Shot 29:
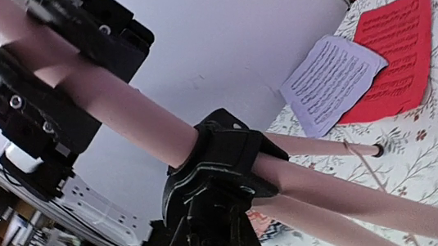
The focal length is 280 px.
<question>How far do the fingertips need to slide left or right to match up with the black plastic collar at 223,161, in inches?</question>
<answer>Roughly 0.1 inches to the right for the black plastic collar at 223,161.</answer>
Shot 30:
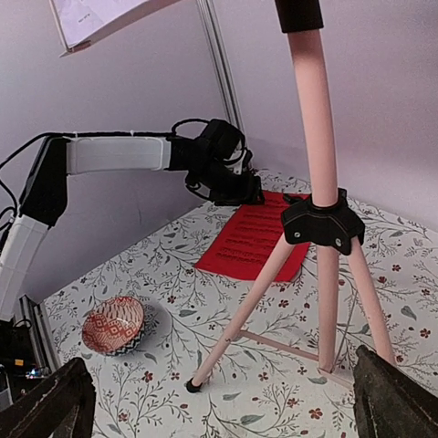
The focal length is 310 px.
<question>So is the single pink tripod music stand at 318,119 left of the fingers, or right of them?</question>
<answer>The single pink tripod music stand at 318,119? right.</answer>
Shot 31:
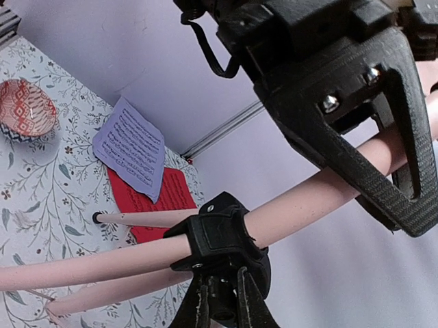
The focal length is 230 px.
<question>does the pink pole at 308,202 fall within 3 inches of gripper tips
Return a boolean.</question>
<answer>True</answer>
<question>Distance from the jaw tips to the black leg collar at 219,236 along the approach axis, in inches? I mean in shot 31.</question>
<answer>0.2 inches in the pointing direction.</answer>
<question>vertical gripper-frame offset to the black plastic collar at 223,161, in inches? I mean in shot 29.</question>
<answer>0.9 inches up in the wrist view.</answer>
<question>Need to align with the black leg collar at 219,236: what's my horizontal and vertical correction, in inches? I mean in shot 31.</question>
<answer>0.1 inches to the left and 0.9 inches up, then it's aligned.</answer>
